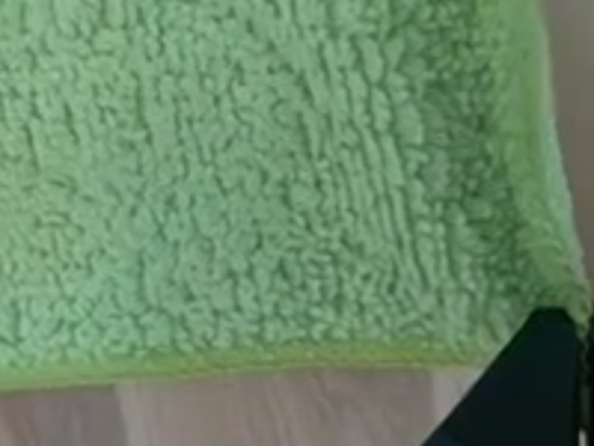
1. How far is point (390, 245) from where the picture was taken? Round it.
5 in
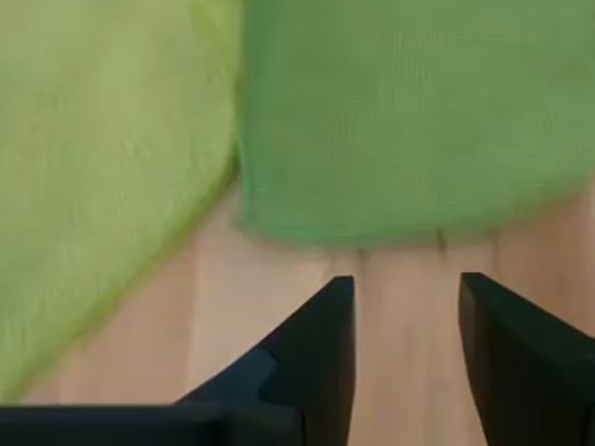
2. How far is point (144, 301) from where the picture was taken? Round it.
7 in
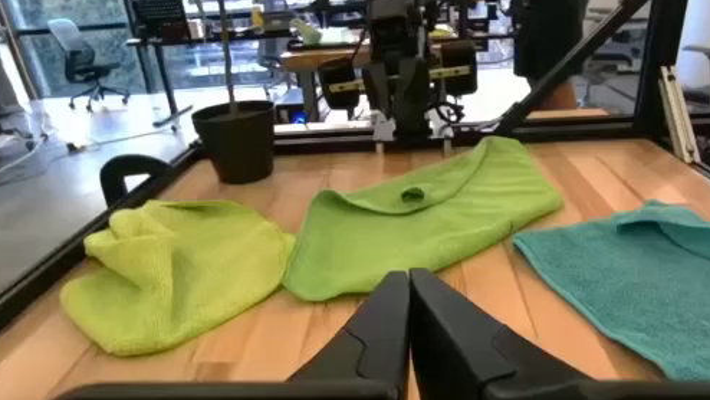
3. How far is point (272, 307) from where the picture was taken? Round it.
16 in
